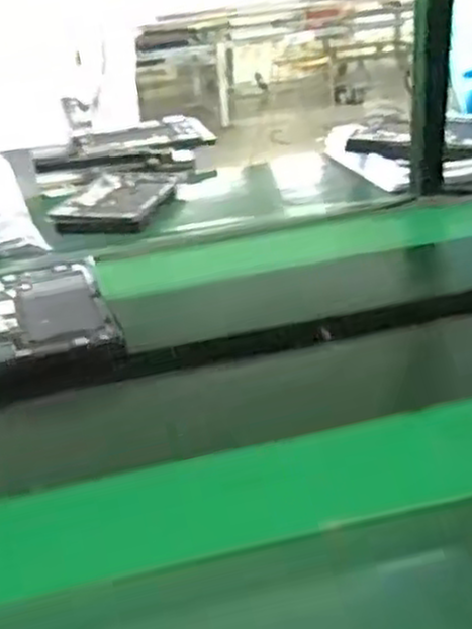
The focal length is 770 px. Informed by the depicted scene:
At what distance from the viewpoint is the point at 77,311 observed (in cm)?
97.3

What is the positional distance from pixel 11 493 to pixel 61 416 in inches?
4.05

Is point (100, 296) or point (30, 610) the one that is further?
point (100, 296)

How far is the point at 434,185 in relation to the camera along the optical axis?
4.251ft

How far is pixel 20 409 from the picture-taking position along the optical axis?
890 mm

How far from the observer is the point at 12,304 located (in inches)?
39.52

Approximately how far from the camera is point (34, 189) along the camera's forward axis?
1.527m

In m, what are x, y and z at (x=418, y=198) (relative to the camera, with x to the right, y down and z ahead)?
(0.302, -0.195, 1.307)

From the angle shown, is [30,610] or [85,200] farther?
[85,200]

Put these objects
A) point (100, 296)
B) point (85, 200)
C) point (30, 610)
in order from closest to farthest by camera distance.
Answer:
1. point (30, 610)
2. point (100, 296)
3. point (85, 200)

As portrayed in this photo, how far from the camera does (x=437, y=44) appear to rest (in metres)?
1.195

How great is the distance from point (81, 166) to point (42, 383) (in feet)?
2.872

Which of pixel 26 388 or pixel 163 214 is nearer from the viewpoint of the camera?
pixel 26 388

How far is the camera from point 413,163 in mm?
1293

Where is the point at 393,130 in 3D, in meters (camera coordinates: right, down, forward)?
(0.310, -0.366, 1.547)

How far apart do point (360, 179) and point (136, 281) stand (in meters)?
0.588

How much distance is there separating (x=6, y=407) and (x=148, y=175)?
2.297 feet

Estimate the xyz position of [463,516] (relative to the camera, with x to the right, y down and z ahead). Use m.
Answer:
(0.174, 0.155, 0.621)

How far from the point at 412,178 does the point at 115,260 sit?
1.758 ft

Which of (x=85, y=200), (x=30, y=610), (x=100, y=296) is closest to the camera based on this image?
(x=30, y=610)

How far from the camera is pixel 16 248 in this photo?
1218 millimetres

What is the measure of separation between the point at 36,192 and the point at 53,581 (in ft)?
2.853

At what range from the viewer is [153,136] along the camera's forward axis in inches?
66.68
